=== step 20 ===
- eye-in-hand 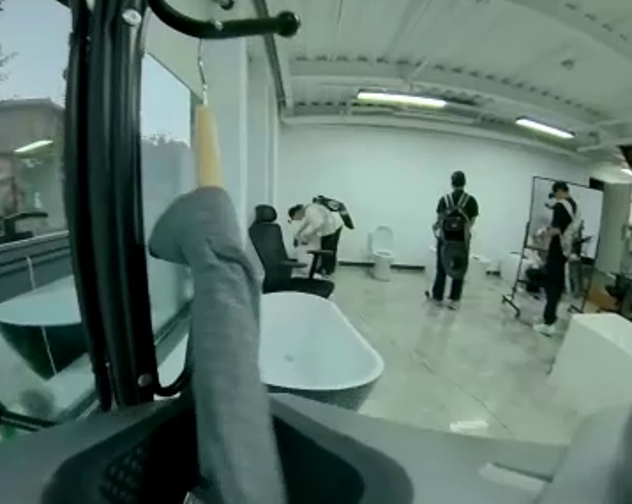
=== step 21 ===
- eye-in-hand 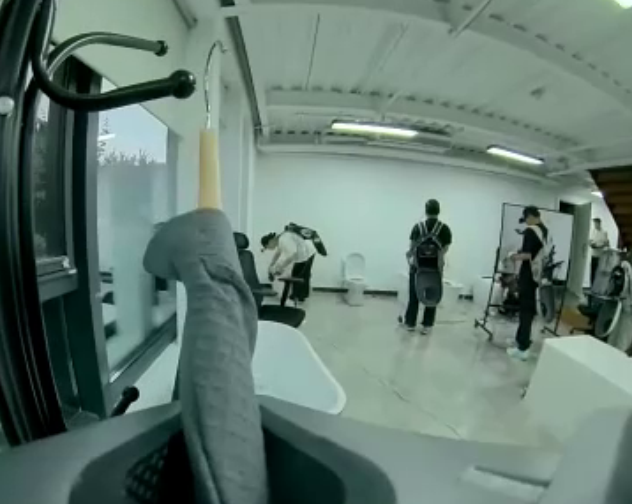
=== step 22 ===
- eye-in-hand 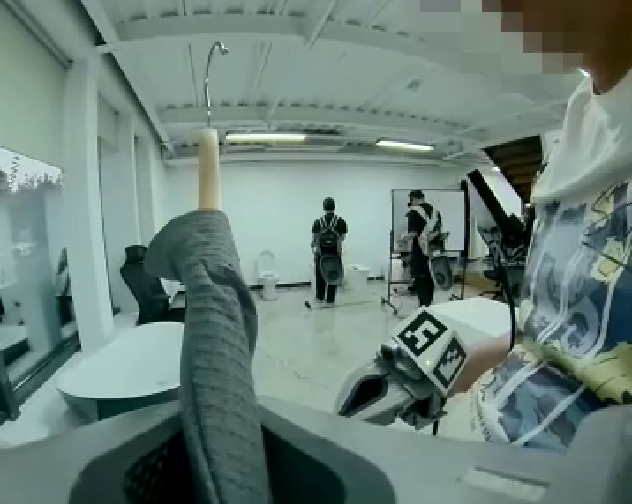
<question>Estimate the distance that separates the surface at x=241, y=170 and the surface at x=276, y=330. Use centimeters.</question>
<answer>Around 281 cm</answer>
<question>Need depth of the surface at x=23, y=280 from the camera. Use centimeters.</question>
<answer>Around 89 cm</answer>
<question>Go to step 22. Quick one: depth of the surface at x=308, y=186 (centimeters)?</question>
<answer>Around 484 cm</answer>
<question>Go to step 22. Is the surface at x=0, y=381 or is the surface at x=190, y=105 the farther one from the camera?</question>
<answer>The surface at x=190, y=105</answer>
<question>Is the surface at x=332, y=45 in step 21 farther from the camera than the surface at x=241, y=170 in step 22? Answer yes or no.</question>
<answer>No</answer>
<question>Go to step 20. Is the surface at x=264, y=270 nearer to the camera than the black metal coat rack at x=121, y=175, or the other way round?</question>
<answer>The black metal coat rack at x=121, y=175</answer>
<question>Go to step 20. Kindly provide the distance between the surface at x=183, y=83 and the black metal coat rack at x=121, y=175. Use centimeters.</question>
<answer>Around 122 cm</answer>
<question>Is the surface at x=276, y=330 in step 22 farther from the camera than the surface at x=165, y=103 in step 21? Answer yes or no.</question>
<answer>Yes</answer>
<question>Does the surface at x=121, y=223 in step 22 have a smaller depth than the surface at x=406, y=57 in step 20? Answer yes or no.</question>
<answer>Yes</answer>
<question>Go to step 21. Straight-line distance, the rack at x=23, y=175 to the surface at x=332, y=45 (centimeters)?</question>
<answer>Around 278 cm</answer>
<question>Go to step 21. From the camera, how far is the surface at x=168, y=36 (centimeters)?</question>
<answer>Around 104 cm</answer>
